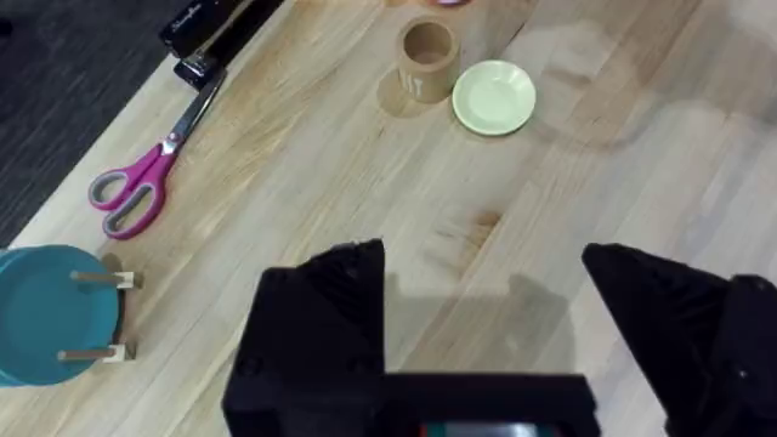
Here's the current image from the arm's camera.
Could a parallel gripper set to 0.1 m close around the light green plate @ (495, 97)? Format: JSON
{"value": true}

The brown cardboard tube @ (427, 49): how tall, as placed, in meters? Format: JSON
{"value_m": 0.055}

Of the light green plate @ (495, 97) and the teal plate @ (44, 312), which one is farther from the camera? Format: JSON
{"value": "light green plate"}

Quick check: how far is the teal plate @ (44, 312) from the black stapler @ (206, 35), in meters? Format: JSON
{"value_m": 0.293}

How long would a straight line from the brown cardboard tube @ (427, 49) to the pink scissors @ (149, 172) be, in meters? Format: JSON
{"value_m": 0.307}

